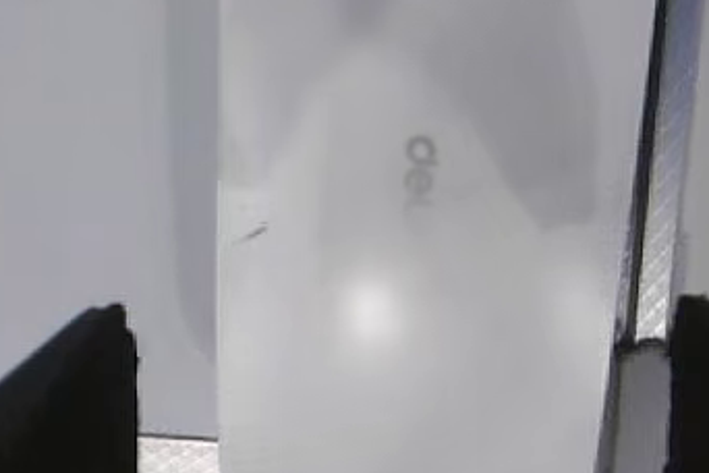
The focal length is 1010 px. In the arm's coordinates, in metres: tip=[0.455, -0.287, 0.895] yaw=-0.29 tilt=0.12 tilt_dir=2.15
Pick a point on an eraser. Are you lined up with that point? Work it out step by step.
Eraser: at (432, 129)
Going straight down, the gripper lands at: (417, 221)
Gap right in the picture ≈ 0.002 m
Gap up in the picture ≈ 0.014 m
Picture right, in the arm's axes = (cos(yaw), sin(yaw)) = (cos(-0.29), sin(-0.29)) = (0.958, -0.286)
Picture up, in the arm's axes = (-sin(yaw), cos(yaw)) = (0.286, 0.958)
Move = gap right · picture right + gap up · picture up = 0.002 · (0.958, -0.286) + 0.014 · (0.286, 0.958) = (0.006, 0.013) m
Goal = tip + move = (0.455, -0.287) + (0.006, 0.013) = (0.461, -0.274) m
Length of the move = √(0.006² + 0.013²) = 0.014 m
Lined up (within 0.02 m)? 0.014 < 0.02, so yes
